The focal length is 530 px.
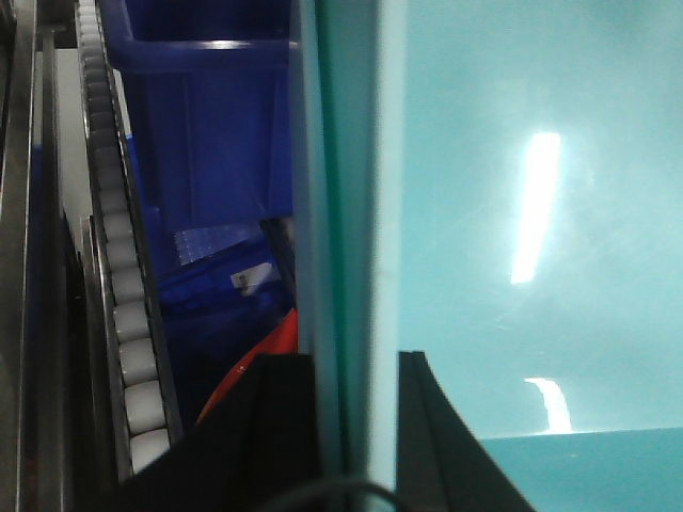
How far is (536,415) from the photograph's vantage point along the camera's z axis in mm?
195

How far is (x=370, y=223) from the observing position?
3.41 inches

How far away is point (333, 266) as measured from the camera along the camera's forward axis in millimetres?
107

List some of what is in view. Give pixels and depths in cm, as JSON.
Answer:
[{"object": "pale bin", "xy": [512, 213], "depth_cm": 18.3}]

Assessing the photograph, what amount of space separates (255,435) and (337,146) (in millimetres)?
57

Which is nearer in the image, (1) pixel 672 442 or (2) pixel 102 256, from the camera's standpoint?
(1) pixel 672 442

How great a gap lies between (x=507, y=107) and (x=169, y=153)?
304 mm

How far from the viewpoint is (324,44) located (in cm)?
11.3

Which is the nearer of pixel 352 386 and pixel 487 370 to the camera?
pixel 352 386

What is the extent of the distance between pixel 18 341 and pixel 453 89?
1.050 feet

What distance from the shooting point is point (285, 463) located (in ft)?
0.27

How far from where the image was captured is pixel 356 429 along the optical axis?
8.1cm

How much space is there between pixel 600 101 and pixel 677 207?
0.173 feet

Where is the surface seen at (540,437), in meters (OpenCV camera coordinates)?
(0.078, 0.076, 0.196)

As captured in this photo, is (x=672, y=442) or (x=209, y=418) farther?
(x=672, y=442)

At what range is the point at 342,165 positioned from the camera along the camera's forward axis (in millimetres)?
106

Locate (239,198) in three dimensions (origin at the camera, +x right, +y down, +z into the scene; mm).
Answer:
(-82, -31, 479)

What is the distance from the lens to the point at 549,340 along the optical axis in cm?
19.2
